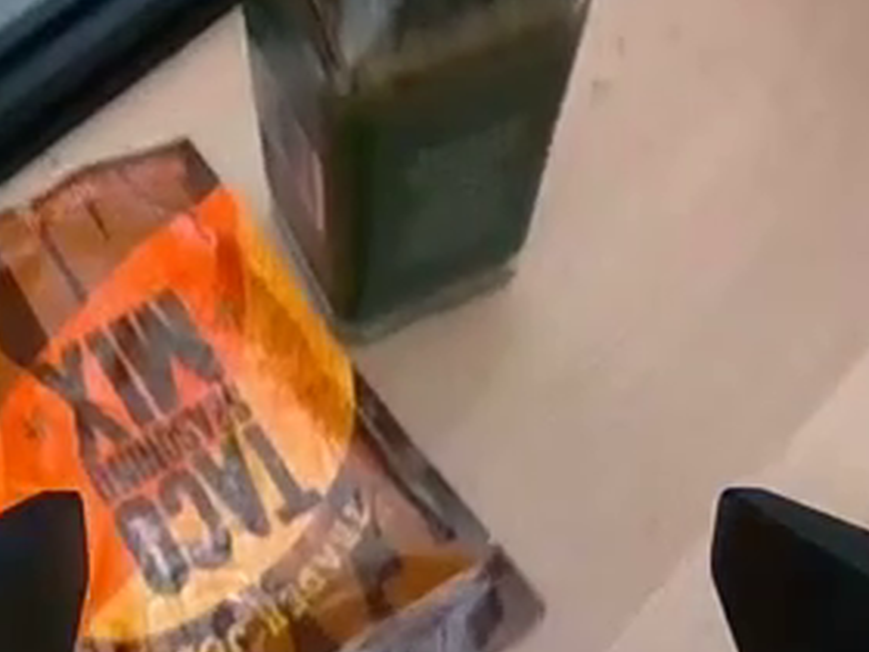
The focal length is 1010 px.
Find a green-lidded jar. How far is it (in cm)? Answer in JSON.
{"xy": [417, 57], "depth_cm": 13.1}
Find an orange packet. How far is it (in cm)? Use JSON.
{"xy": [225, 489], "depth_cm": 18.2}
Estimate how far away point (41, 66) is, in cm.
22.2
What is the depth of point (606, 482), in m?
0.189
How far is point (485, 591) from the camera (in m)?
0.180
